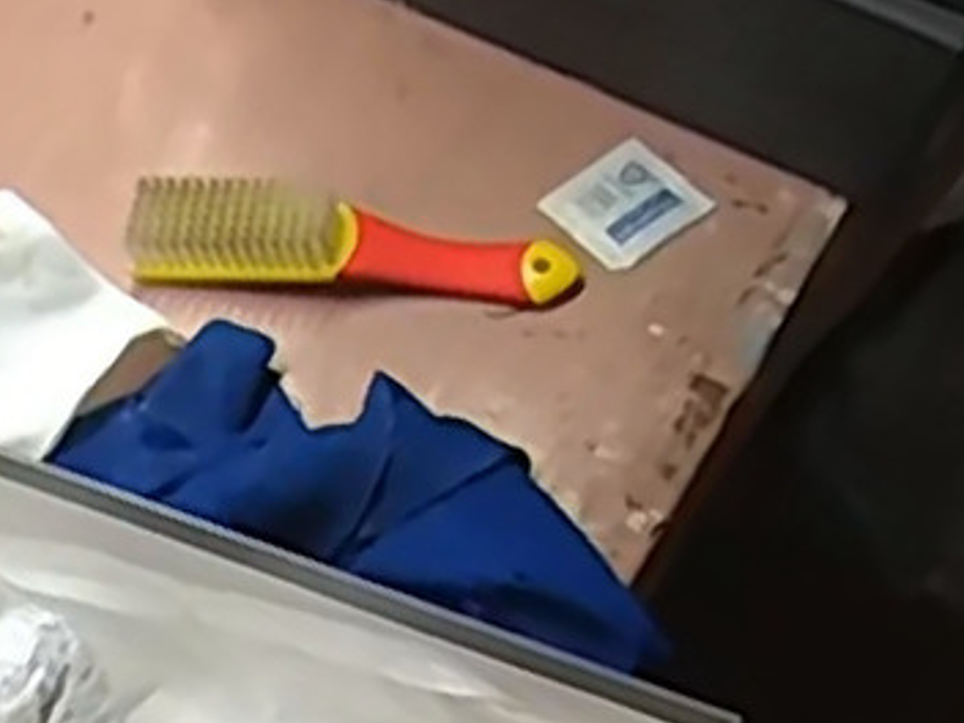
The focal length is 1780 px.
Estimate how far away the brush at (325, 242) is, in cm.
63.7
